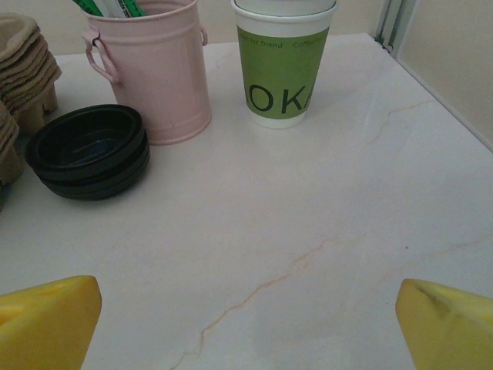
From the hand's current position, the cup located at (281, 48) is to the right.
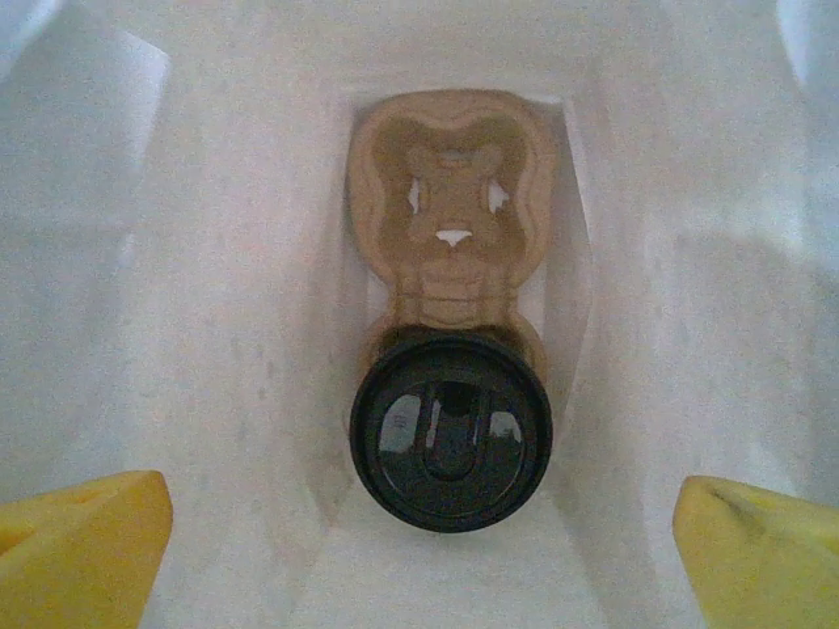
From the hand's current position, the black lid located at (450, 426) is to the right.
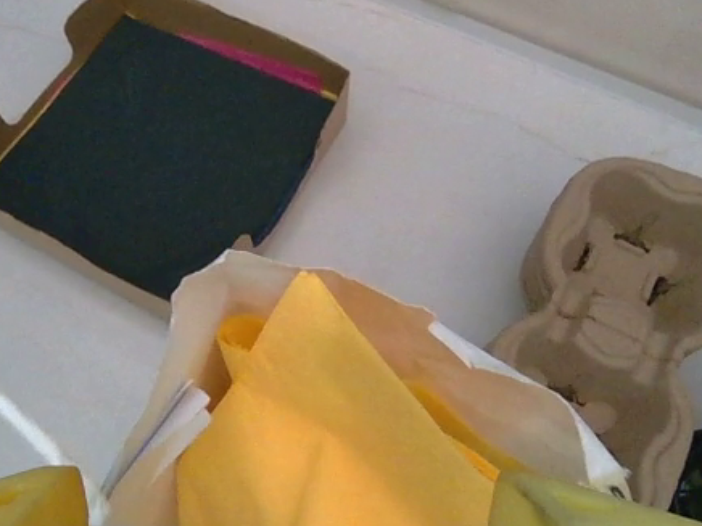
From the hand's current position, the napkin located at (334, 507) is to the right.
